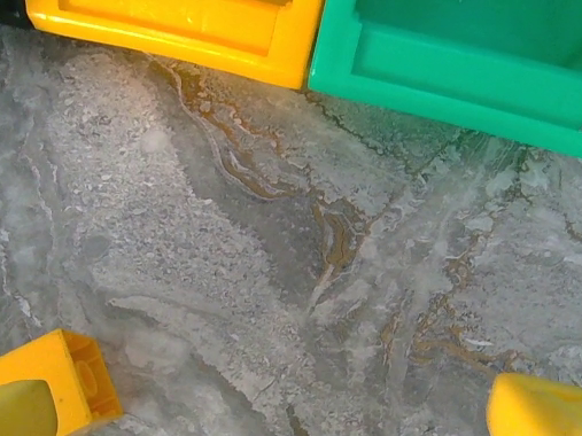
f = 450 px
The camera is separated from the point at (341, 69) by 172 mm.
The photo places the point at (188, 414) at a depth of 161 mm.
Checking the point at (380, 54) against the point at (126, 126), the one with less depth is the point at (380, 54).
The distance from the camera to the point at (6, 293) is 174 mm.
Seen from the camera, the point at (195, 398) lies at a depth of 163 mm.
